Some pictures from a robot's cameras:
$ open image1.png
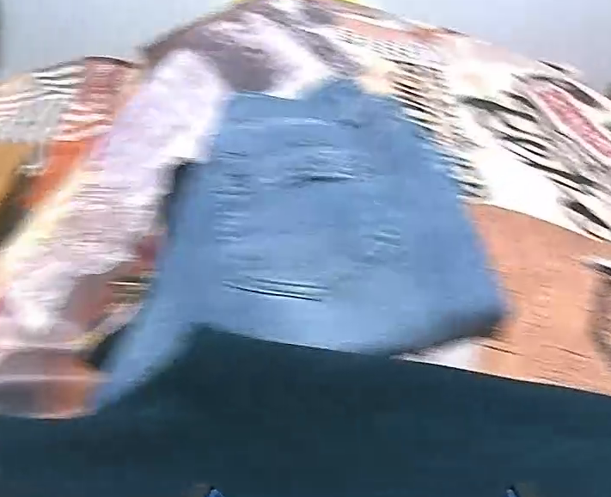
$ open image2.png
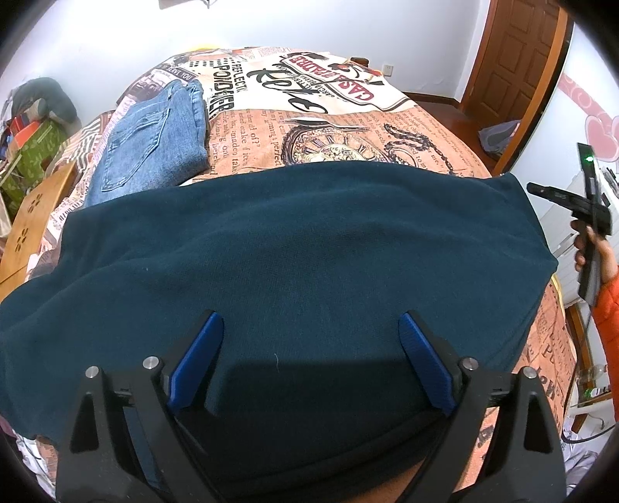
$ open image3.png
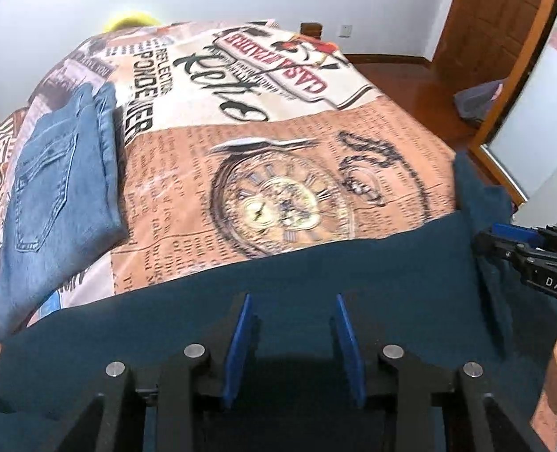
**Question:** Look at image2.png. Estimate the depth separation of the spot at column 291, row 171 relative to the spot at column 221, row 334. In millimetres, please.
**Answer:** 63

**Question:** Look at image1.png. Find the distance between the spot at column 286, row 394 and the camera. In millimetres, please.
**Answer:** 226

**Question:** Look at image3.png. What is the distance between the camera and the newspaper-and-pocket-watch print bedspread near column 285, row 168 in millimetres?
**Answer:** 259

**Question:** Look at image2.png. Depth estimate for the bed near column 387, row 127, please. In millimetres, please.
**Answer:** 300

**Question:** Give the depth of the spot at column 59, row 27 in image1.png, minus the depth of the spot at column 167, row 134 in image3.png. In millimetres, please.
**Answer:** 1073

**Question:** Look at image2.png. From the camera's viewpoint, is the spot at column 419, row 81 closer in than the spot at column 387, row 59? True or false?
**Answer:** False

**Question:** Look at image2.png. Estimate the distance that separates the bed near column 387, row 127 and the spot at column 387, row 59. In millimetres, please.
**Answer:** 1576

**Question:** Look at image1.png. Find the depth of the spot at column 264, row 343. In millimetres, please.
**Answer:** 248

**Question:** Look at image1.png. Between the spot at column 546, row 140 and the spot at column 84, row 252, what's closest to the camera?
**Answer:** spot at column 84, row 252

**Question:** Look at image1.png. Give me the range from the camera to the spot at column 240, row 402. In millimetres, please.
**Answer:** 227

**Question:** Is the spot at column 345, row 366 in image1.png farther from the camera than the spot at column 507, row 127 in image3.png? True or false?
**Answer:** False

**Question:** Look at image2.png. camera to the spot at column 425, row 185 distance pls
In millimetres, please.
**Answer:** 170

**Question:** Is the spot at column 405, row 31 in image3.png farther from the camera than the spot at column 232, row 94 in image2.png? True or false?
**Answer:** True

